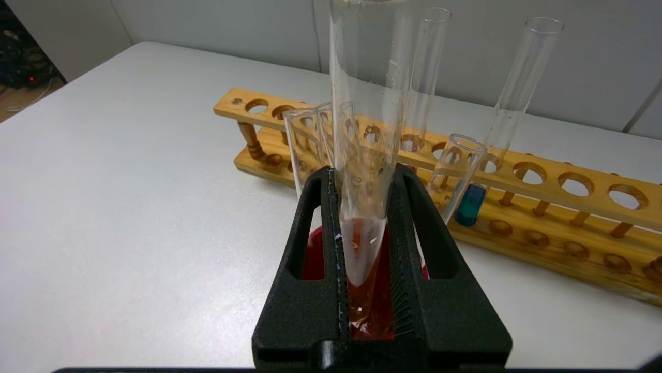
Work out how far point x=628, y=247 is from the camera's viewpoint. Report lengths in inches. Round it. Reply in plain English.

That's 11 in.

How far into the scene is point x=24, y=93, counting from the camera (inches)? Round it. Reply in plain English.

Roughly 82 in.

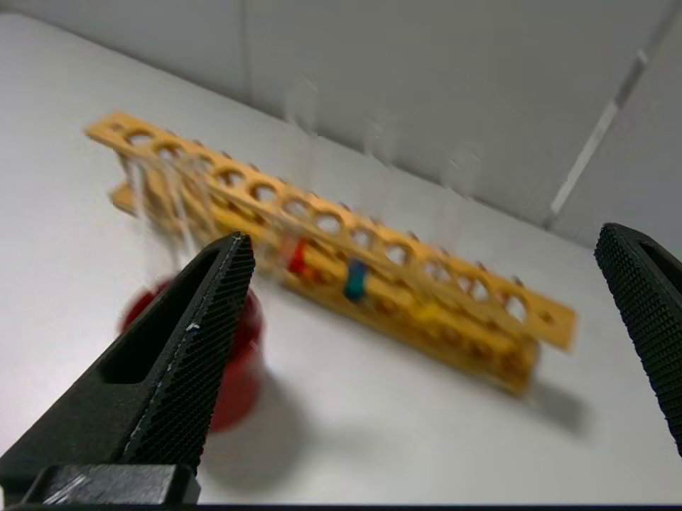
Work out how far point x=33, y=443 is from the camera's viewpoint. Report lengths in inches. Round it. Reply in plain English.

That's 3 in.

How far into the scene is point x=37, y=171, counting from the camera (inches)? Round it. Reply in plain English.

Roughly 19 in.

